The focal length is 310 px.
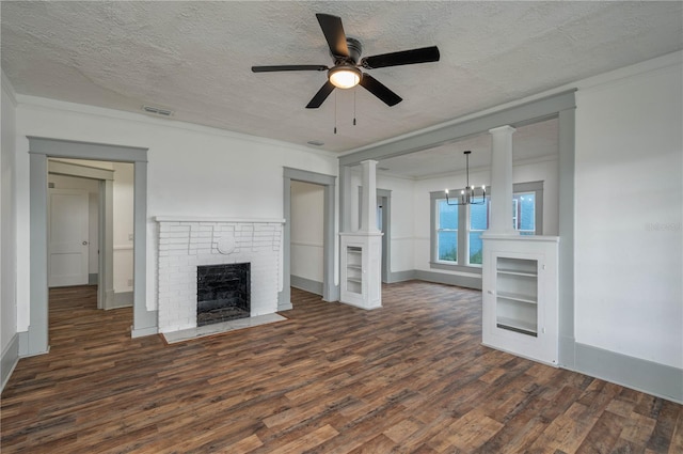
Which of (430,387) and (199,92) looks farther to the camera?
(199,92)

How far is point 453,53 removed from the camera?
269 cm

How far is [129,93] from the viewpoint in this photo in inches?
136

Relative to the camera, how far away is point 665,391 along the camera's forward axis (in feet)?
8.87

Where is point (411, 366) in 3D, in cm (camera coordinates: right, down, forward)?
(72, 144, 325)

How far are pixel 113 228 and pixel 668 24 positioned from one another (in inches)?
290

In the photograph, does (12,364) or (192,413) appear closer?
(192,413)

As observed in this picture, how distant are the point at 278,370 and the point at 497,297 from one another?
269 cm

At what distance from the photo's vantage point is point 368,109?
3910mm

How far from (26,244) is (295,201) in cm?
499

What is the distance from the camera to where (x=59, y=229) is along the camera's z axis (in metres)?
7.28

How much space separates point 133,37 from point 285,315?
4.02 meters

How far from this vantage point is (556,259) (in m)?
3.30

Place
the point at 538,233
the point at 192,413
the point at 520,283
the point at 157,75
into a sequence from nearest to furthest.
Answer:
1. the point at 192,413
2. the point at 157,75
3. the point at 520,283
4. the point at 538,233

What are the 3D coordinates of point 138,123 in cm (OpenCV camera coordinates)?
(-268, -136, 414)

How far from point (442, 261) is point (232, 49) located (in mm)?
7030

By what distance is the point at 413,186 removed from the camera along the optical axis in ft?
28.8

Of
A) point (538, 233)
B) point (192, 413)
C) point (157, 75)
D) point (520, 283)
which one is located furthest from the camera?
point (538, 233)

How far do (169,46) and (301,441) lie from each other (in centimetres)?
317

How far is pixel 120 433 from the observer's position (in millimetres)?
2199

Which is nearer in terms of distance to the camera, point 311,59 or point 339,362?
point 311,59

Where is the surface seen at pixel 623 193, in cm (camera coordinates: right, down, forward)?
(263, -31, 293)

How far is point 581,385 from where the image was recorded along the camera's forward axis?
2.91m
